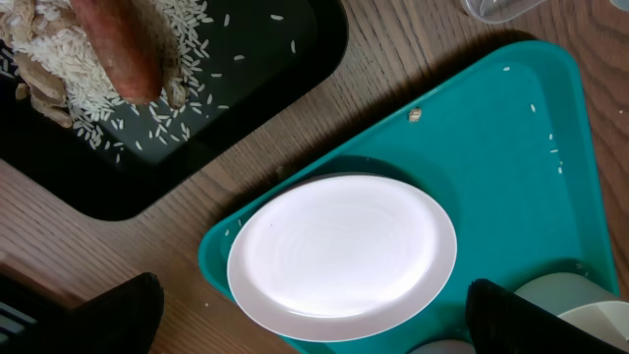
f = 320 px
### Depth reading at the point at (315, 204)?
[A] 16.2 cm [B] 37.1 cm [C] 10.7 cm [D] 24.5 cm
[D] 24.5 cm

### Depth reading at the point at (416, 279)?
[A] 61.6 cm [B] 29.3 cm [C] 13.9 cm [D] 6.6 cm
[B] 29.3 cm

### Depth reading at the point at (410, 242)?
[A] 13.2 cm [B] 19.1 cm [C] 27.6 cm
[C] 27.6 cm

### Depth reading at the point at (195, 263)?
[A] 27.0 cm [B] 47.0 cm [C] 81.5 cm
[A] 27.0 cm

